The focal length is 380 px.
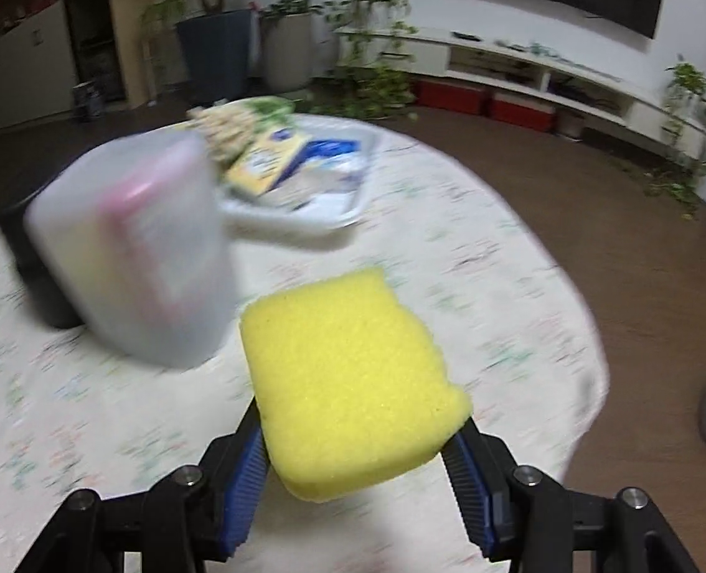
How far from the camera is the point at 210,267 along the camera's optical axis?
0.21m

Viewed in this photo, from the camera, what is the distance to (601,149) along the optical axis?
1.68 metres

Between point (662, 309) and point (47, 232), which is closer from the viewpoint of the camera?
point (47, 232)

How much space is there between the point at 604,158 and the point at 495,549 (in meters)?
2.10

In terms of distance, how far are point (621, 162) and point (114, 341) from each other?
2.21m

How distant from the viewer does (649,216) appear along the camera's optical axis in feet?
4.09

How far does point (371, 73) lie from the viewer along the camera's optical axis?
1583mm

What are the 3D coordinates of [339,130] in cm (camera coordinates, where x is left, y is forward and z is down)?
(1.6, 41.6, -18.1)

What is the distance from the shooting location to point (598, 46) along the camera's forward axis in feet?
4.64

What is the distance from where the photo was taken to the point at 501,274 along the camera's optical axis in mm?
291

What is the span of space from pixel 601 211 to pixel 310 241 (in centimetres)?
137.2

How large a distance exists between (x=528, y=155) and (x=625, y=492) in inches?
67.26

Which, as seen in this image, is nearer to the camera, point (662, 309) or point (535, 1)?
point (662, 309)

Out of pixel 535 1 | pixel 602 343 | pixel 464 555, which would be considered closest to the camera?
pixel 464 555

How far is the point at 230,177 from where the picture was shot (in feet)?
1.12

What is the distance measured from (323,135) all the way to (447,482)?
37.9 cm

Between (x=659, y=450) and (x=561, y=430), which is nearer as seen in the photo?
(x=561, y=430)

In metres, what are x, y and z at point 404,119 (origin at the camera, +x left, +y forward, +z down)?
(-0.239, 1.664, -0.786)

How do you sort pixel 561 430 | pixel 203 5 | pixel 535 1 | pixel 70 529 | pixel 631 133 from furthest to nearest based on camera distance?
pixel 631 133 > pixel 203 5 > pixel 535 1 > pixel 561 430 > pixel 70 529

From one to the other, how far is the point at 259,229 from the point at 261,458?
0.25 metres

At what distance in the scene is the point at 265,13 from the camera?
1.46 metres

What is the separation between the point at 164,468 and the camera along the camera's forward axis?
17.9 centimetres

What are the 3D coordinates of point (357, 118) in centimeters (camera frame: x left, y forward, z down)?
(-2.0, 161.8, -76.5)
